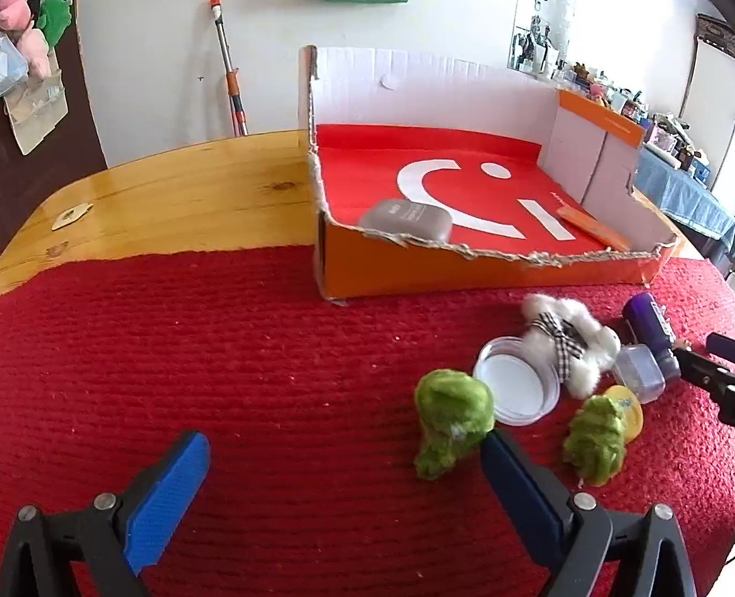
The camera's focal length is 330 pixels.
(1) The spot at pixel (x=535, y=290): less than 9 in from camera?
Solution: Yes.
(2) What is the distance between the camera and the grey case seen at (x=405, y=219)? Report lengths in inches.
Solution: I'd say 7 in.
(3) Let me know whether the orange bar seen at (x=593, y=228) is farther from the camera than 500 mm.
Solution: No.
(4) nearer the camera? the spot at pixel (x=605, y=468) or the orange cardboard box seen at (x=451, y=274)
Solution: I'd say the spot at pixel (x=605, y=468).
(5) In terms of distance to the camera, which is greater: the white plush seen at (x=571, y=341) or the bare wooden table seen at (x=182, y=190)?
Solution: I'd go with the bare wooden table.
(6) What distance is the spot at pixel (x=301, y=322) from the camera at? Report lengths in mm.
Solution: Roughly 161 mm from the viewpoint.
